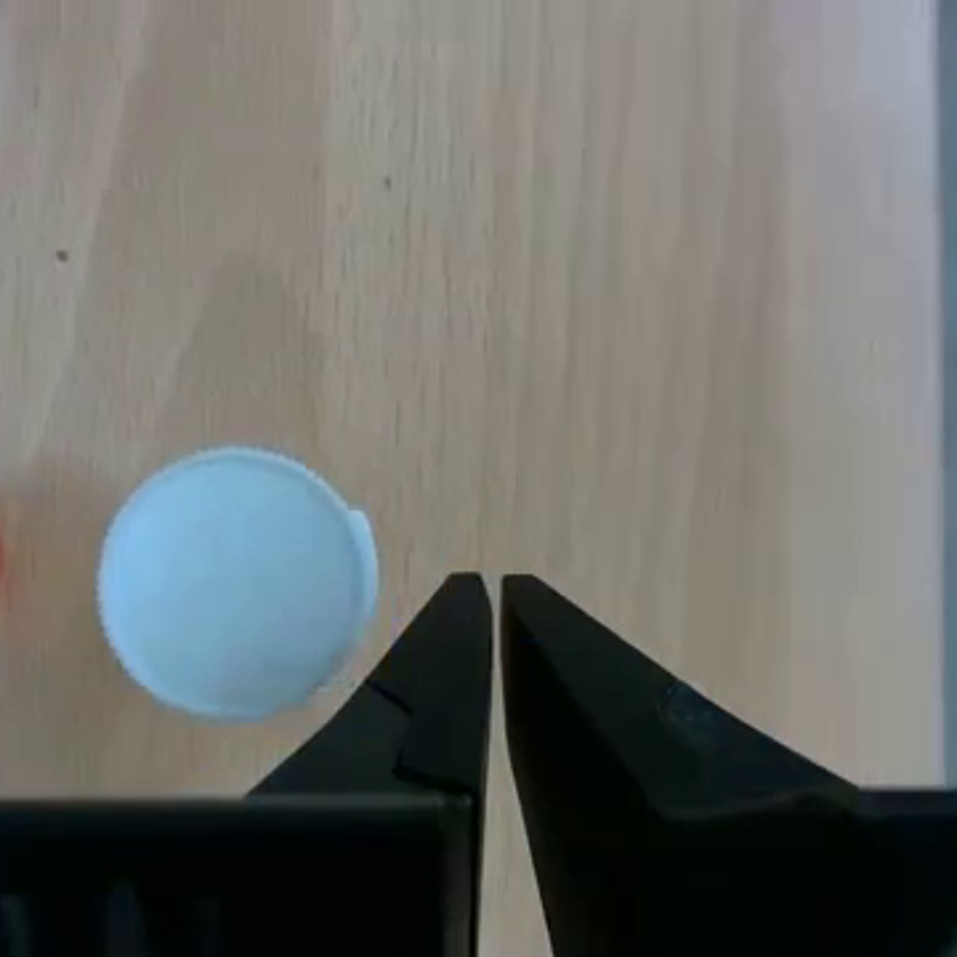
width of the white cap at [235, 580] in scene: 1.0 in
